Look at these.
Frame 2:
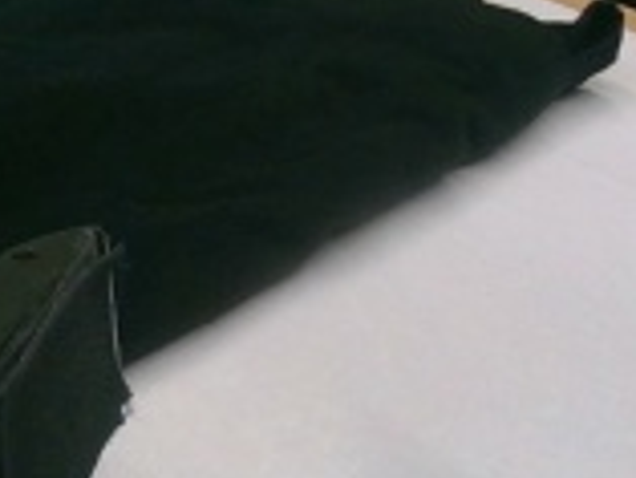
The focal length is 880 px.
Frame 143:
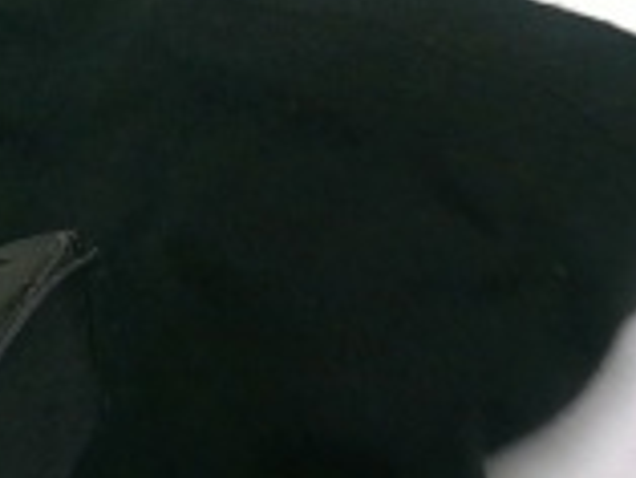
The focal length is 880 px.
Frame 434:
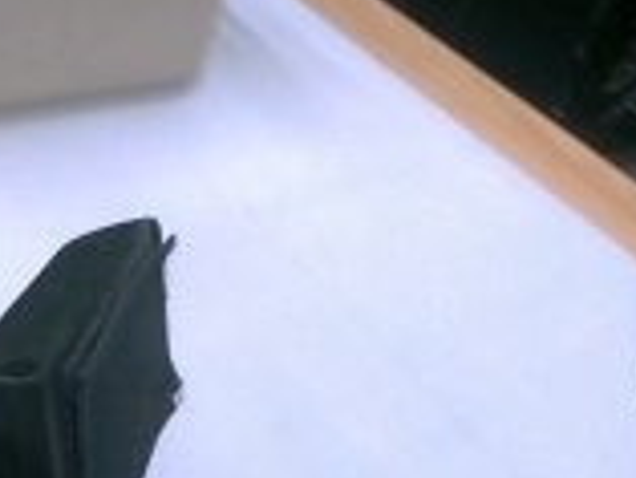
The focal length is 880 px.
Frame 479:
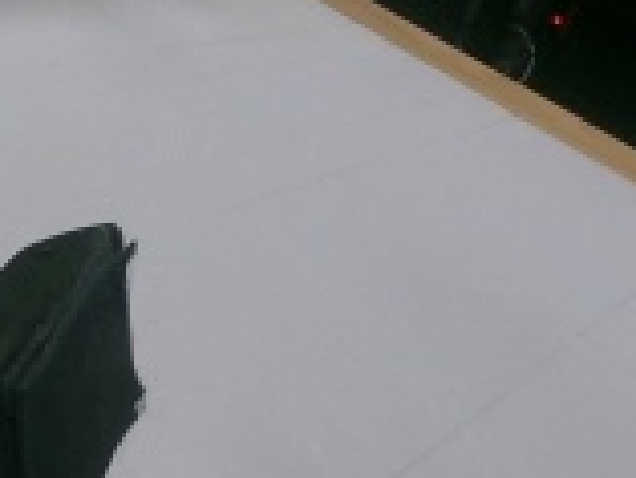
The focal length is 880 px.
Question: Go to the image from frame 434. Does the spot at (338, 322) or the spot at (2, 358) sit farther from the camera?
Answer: My answer is the spot at (338, 322).

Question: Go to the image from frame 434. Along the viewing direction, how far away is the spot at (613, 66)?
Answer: The depth is 181.3 centimetres.

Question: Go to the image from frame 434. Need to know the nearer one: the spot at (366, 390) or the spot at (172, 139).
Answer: The spot at (366, 390) is the nearer one.

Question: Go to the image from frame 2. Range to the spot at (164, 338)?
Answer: Close to 21.3 centimetres.

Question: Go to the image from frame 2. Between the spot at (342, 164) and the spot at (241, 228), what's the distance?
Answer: About 4.6 centimetres, straight-line.

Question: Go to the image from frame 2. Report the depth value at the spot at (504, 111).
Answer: Approximately 31.4 centimetres.

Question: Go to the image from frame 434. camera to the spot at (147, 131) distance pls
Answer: 37.9 centimetres, roughly.

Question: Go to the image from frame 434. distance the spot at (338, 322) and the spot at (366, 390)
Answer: Estimated: 3.2 centimetres.

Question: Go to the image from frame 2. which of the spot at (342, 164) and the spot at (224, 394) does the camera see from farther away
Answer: That would be the spot at (342, 164).

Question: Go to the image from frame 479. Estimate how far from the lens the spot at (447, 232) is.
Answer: Depth: 35.4 centimetres.

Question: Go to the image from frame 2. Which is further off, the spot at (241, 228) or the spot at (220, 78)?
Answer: The spot at (220, 78).

